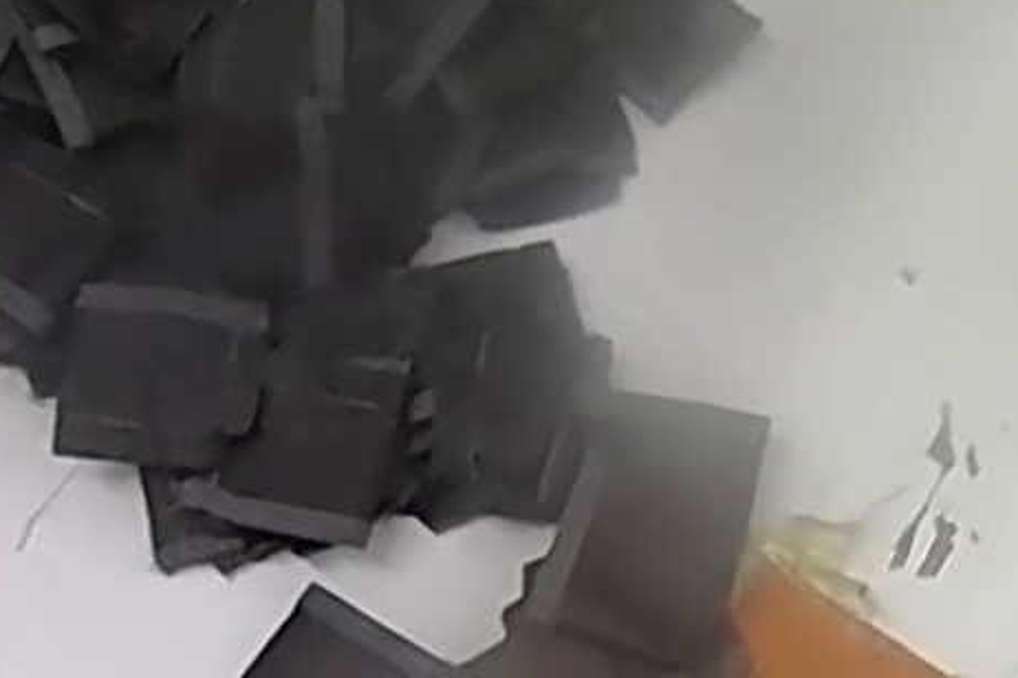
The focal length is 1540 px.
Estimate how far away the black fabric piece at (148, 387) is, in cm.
41.9
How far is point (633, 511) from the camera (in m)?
0.393
